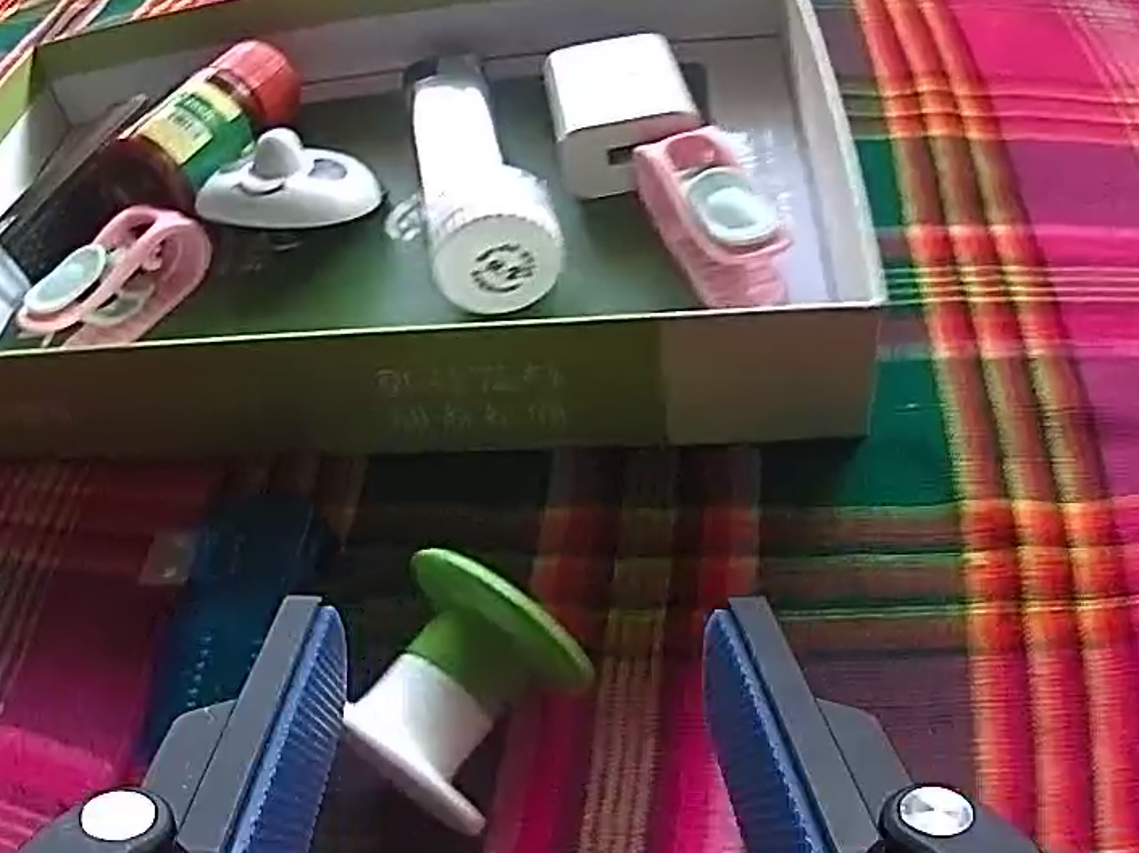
1. If this shot were displayed mirrored, like a selfie preview, is the white adapter on the left or right of the dark red-capped bottle at (200, 123)?
left
2. If the white bottle at (475, 195) slid into the grey-white knob, which way would the grey-white knob get knocked from the camera's view, right or left?
left
3. If the picture were gradually cropped from its left side, which of the dark red-capped bottle at (200, 123) or the white adapter would survive longer?
the white adapter
4. A vertical line starts at the photo's centre and slides sideways. To cross the grey-white knob before reaching a side edge, which way should it slide, left or right?
left
5. Would a stick that only spans the distance from the camera to the white bottle at (475, 195) be long enough to touch the green-and-white spool from the camera?
yes
